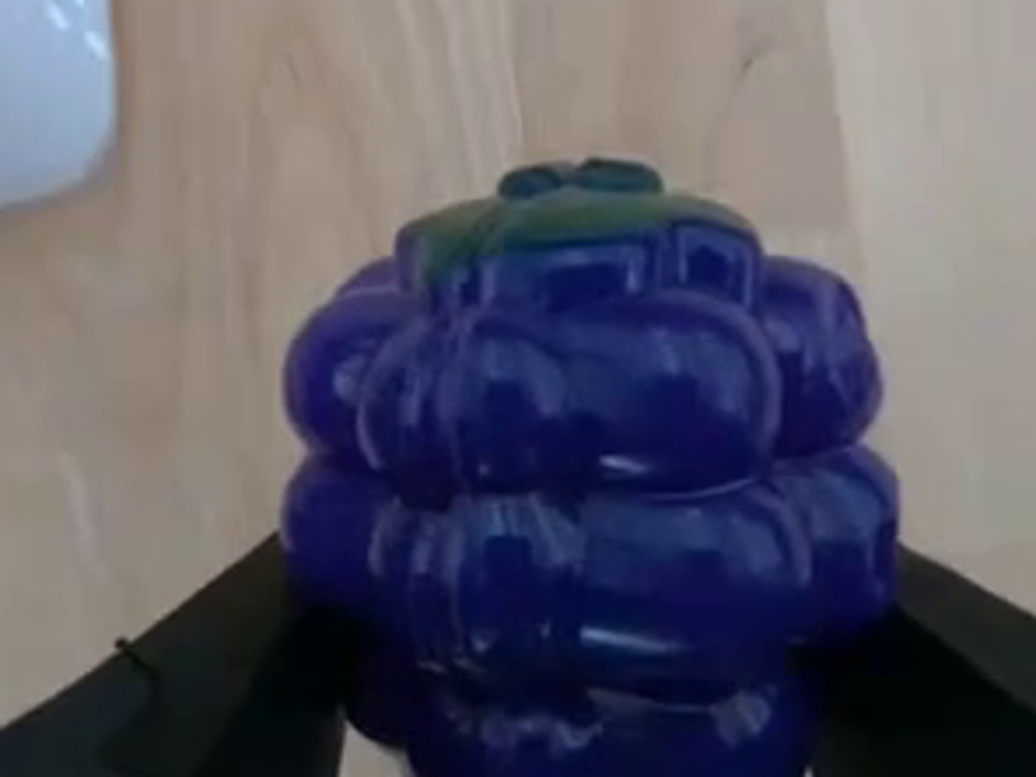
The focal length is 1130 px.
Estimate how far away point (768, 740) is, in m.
0.08
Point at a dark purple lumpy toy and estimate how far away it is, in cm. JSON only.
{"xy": [593, 498], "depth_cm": 8.0}
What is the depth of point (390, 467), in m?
0.08
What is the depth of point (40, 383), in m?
0.18
